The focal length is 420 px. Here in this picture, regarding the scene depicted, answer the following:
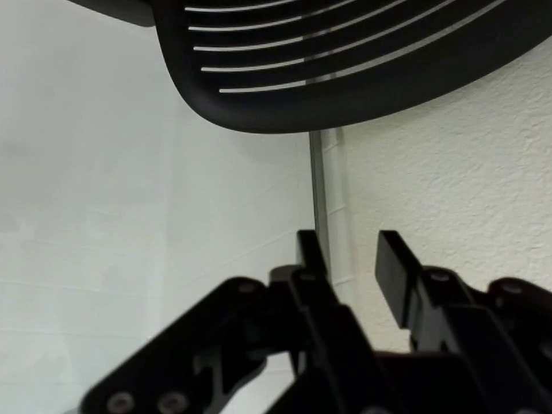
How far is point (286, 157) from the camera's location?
78.8 centimetres

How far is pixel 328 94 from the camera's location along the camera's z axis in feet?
1.534

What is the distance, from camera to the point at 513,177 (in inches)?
17.31

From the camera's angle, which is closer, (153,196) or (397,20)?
(397,20)

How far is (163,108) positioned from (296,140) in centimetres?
61.0

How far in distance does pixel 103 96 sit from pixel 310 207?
743mm

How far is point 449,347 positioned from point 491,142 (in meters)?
0.431

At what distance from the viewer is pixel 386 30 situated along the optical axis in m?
0.467

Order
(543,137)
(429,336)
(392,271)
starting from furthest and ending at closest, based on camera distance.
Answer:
(543,137), (392,271), (429,336)

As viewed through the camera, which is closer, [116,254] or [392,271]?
[392,271]

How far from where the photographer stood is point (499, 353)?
0.087 m

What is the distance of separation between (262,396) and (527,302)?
0.680 metres

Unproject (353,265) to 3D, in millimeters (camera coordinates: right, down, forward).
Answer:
(111, 84, 607)

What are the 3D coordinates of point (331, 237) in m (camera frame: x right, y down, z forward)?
(0.086, 0.047, 0.654)

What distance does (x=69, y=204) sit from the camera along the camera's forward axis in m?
1.083

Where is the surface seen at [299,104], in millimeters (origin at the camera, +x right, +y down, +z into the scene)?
(26, -115, 475)

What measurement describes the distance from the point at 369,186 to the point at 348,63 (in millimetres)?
198

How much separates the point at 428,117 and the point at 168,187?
2.779 ft

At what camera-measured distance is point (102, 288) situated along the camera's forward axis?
110.4cm

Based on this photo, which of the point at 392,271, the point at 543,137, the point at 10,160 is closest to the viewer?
the point at 392,271

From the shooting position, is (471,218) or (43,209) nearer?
(471,218)

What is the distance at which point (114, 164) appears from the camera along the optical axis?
1148 mm

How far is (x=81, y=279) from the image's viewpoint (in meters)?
1.081
